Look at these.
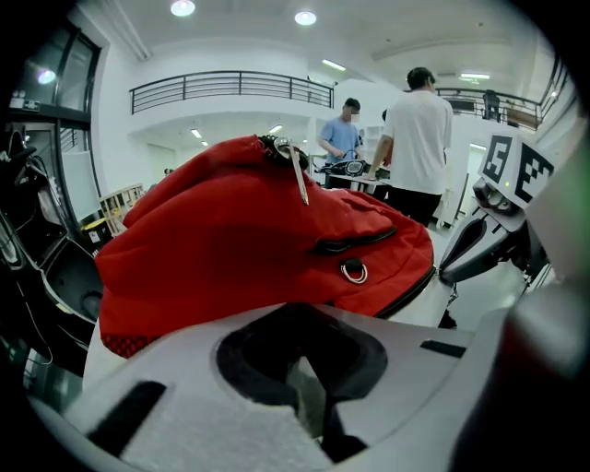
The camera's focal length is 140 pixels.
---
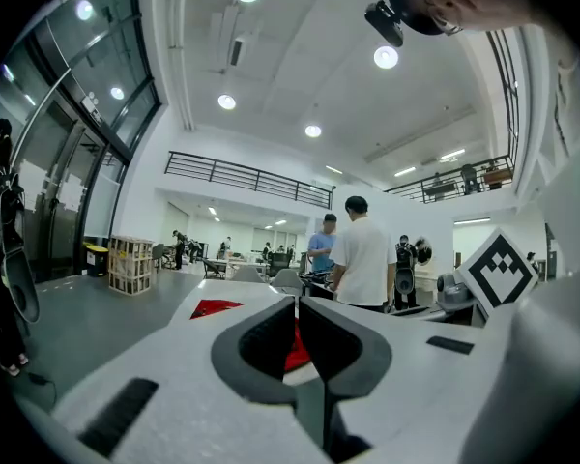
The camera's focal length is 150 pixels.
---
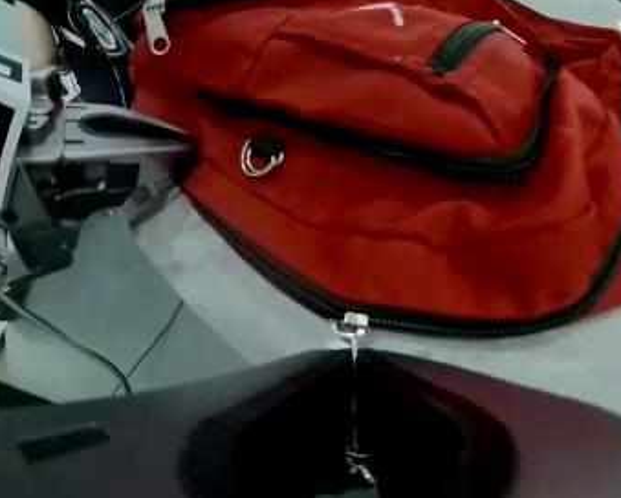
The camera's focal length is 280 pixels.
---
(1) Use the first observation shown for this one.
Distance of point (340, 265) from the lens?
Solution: Maybe 0.13 m.
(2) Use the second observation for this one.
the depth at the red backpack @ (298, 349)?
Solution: About 0.45 m from the camera.
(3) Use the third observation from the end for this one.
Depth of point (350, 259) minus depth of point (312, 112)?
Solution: Roughly -3.42 m.
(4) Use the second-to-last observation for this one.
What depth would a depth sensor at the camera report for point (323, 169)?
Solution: About 6.30 m.
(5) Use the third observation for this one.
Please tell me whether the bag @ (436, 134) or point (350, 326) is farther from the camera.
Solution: The more distant is point (350, 326).
